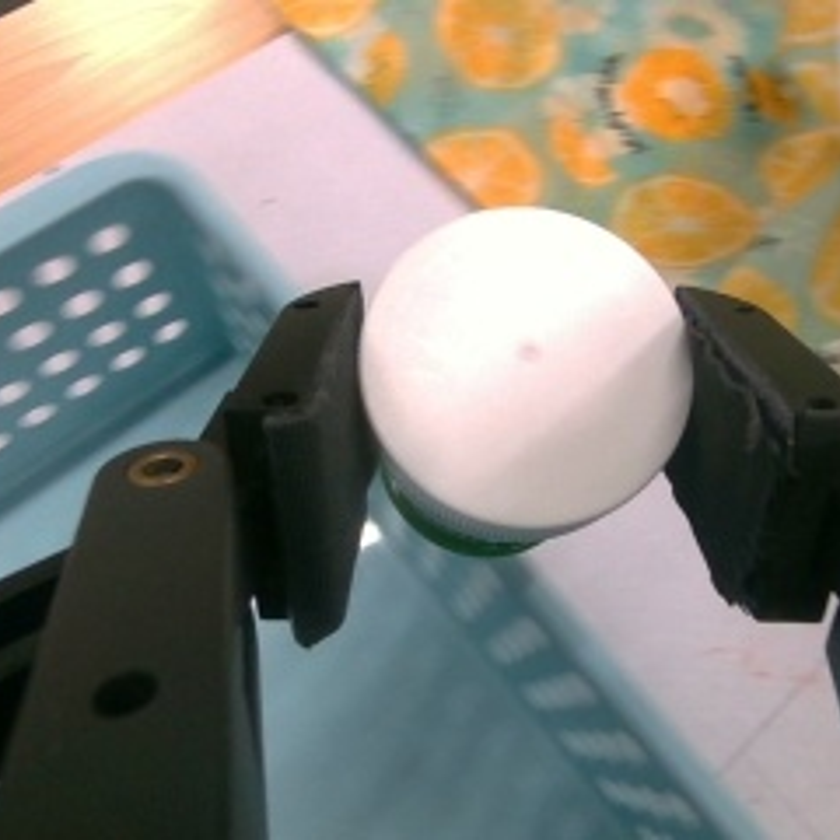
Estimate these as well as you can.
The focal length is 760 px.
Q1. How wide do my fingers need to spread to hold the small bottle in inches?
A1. 1.5 inches

